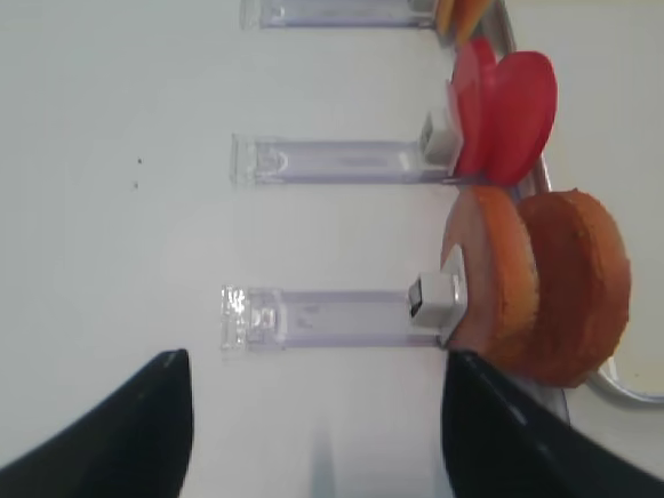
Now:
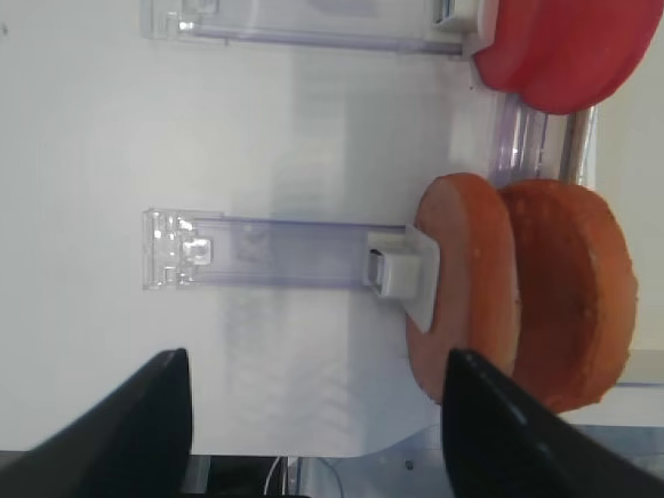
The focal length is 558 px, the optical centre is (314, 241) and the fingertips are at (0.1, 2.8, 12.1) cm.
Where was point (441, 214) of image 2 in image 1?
[461, 223]
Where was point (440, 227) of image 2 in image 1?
[461, 234]
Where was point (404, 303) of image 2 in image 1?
[442, 330]
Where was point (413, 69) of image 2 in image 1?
[415, 192]
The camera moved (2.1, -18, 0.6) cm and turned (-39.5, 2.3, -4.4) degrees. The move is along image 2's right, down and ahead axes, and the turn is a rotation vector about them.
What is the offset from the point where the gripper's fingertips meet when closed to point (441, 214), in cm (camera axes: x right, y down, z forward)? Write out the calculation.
In image 1: (461, 223)
Lens distortion: small
Corrected for the turn = (461, 223) rotated by (39.5, -2.3, 4.4) degrees = (499, -229)
Shift in y = -229 - 214 = -443 px
Pixels from centre = -229 - 241 = -470 px
Depth = (focal length * move down - pixels from centre * move ahead) / shift = (558 * (-18) - (-470) * 0.6) / (-443) = (-10044 - (-282)) / (-443) = -9762 / (-443) = 22.0 cm
Right of the camera = (x - centre x) * depth / focal length = (441 - 314) * 22.0 / 558 = 5.0 cm
Down from the camera = (y - centre y) * depth / focal length = (214 - 241) * 22.0 / 558 = -1.1 cm
Offset = (right, down, depth) - fingertips = (5.0, -1.1, 22.0) - (0.1, 2.8, 12.1) = (4.9, -3.9, 9.9) cm
Is that point where the fingertips would close? no
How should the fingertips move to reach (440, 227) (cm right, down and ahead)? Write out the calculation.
In image 1: (461, 234)
Lens distortion: small
Corrected for the turn = (461, 234) rotated by (39.5, -2.3, 4.4) degrees = (494, -211)
Shift in y = -211 - 227 = -438 px
Pixels from centre = -211 - 241 = -452 px
Depth = (focal length * move down - pixels from centre * move ahead) / shift = (558 * (-18) - (-452) * 0.6) / (-438) = (-10044 - (-271.2)) / (-438) = -9772.8 / (-438) = 22.3 cm
Right of the camera = (x - centre x) * depth / focal length = (440 - 314) * 22.3 / 558 = 5.0 cm
Down from the camera = (y - centre y) * depth / focal length = (227 - 241) * 22.3 / 558 = -0.6 cm
Offset = (right, down, depth) - fingertips = (5.0, -0.6, 22.3) - (0.1, 2.8, 12.1) = (4.9, -3.4, 10.2) cm
Is that point where the fingertips would close? no
